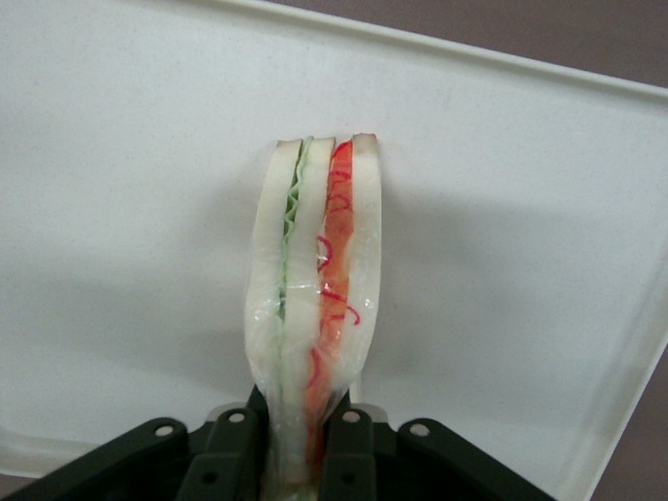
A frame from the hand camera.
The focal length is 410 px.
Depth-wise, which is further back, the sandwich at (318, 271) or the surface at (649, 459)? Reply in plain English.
The farther one is the surface at (649, 459).
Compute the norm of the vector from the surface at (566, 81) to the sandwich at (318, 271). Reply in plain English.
Looks like 148mm.
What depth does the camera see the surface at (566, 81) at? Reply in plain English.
Depth: 183mm.
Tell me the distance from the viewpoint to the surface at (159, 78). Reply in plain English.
Roughly 180mm from the viewpoint.
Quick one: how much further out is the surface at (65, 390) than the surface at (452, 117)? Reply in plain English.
Just about 42mm.
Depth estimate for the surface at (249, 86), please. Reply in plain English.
182mm or so.
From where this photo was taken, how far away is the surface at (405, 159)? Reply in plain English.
Estimated at 193mm.
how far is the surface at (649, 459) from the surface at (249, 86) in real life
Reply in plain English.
Somewhere around 320mm.
